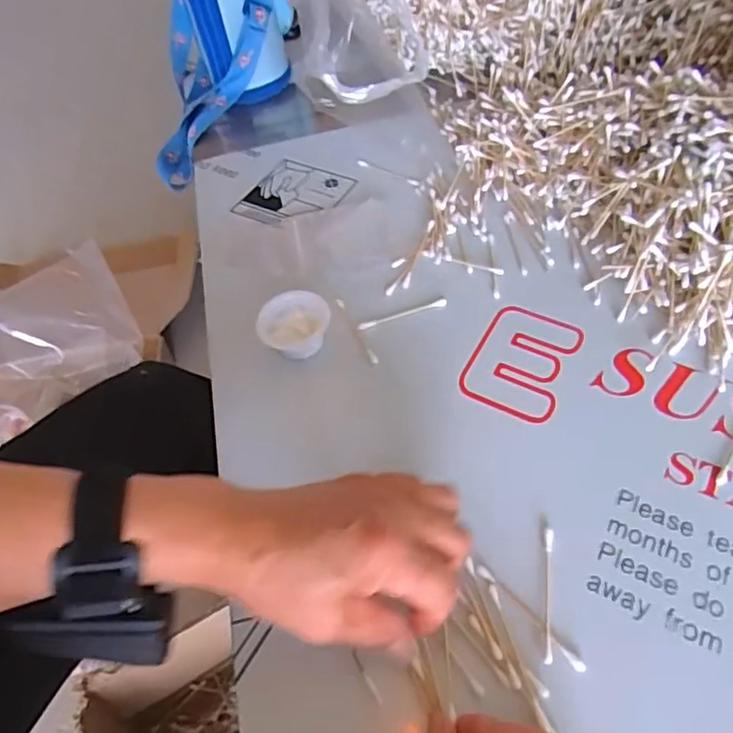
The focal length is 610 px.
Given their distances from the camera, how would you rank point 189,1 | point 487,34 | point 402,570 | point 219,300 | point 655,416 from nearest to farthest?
point 402,570 → point 655,416 → point 219,300 → point 487,34 → point 189,1

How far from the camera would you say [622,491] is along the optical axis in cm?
38.0

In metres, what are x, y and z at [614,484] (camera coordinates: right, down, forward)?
(0.156, 0.073, 0.382)

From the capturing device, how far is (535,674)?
1.083ft

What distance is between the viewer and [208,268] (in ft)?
1.757

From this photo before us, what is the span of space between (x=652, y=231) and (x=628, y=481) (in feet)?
0.628

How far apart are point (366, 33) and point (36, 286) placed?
2.295ft

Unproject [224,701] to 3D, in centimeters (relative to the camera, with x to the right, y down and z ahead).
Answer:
(-15.9, 37.8, 74.4)

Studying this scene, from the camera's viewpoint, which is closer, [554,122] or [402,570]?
[402,570]

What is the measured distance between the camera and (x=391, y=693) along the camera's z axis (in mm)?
353

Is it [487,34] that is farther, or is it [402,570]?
[487,34]

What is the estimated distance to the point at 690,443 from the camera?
0.392 metres

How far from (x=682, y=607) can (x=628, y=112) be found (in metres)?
0.389

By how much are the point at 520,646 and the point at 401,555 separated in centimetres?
10.5

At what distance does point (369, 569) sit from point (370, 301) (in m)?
0.254

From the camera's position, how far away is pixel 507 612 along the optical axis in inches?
13.78

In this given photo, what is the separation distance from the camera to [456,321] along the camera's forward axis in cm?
47.2

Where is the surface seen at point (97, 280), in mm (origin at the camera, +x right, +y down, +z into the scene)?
(-462, -152, 1076)

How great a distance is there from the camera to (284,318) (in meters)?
0.469

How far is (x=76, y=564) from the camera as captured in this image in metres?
0.278

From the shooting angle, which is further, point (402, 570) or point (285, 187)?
point (285, 187)

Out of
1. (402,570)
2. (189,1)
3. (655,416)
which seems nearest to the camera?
(402,570)

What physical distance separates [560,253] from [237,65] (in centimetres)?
41.1
